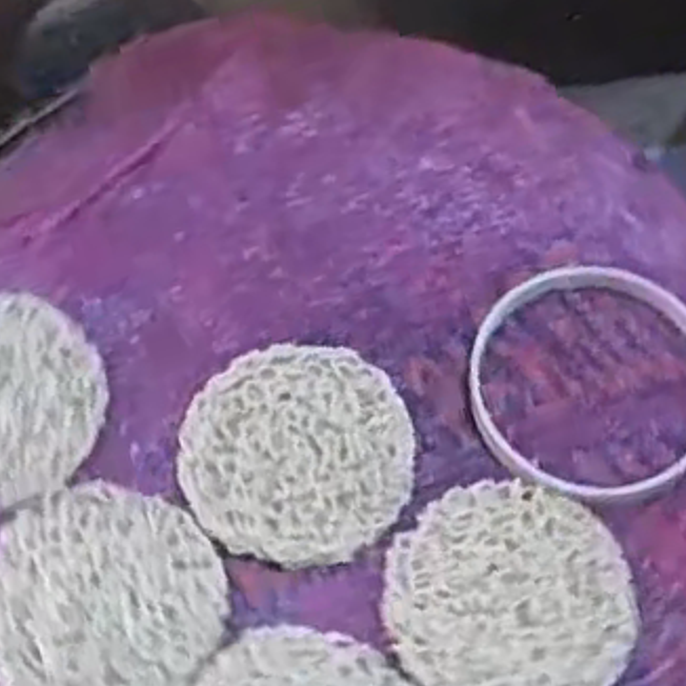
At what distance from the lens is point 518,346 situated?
0.469 metres

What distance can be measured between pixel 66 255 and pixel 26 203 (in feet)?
0.092

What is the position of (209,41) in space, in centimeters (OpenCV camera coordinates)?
(-5.4, -12.1, 52.1)

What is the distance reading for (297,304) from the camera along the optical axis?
47.9 cm

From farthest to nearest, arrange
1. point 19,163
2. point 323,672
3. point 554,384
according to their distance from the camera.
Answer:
1. point 19,163
2. point 554,384
3. point 323,672

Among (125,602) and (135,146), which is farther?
(135,146)

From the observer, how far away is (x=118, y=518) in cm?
43.3

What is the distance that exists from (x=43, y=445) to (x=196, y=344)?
0.220 feet

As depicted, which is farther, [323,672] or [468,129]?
[468,129]

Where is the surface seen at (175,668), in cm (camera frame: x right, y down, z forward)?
(-5.4, 10.4, 40.6)

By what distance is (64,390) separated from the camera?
0.456 meters

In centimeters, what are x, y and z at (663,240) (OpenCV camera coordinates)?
(11.9, -3.8, 47.5)

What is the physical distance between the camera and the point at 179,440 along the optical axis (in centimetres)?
44.7

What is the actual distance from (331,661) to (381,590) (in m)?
0.030

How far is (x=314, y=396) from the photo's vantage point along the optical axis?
0.452m

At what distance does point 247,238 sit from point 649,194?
15.4 centimetres

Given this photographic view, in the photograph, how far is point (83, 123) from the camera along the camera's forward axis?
514 mm

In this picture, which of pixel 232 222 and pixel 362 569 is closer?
pixel 362 569

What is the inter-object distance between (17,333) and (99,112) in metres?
0.103

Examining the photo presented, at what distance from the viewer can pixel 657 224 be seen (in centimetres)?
47.8

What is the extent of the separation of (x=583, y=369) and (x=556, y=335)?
0.055 feet

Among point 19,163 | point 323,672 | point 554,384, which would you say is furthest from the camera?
point 19,163

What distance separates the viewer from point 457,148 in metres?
0.504
